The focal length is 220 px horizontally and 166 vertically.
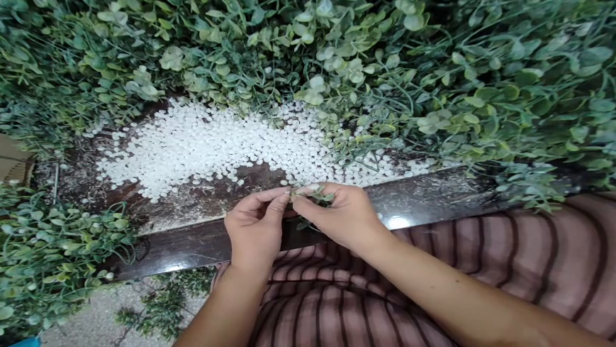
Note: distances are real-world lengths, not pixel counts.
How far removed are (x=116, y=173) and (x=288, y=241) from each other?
0.982 feet

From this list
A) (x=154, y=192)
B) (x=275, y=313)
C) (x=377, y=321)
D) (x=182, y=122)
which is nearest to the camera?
(x=377, y=321)

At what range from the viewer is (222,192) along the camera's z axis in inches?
11.60

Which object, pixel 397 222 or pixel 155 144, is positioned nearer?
pixel 397 222

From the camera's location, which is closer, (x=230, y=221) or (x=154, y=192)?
(x=230, y=221)

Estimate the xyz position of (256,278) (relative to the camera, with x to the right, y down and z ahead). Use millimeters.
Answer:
(-50, 135, 201)

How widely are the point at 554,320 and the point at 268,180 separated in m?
0.288

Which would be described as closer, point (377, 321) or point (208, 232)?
point (377, 321)

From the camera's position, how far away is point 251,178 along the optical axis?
29.9 centimetres

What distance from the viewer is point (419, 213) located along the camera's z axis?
27.7 cm

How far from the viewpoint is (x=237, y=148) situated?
0.302m

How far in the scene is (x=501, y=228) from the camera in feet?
0.831

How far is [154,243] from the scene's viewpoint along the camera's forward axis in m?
0.271

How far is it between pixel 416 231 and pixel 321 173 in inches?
6.14

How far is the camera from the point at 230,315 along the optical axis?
0.601ft

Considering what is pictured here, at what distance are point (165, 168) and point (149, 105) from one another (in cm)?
15.9

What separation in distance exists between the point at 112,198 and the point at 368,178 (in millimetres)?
380

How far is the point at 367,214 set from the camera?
0.210 m

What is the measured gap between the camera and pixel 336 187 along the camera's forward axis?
0.738 ft

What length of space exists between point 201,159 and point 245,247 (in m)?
0.178

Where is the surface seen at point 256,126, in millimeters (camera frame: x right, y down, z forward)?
(-74, -87, 312)

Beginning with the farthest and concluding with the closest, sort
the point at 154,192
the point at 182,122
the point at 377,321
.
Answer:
the point at 182,122 > the point at 154,192 > the point at 377,321

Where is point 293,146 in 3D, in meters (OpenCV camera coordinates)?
(-0.022, -0.046, 0.301)
